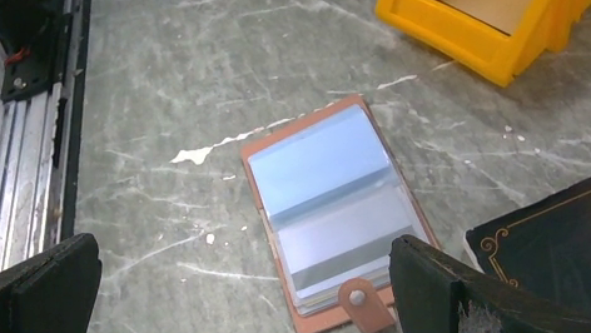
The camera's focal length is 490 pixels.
> Quick sanity check: is the black book @ (576, 248) closer than 10 cm to the end effector tips? (Y/N)
N
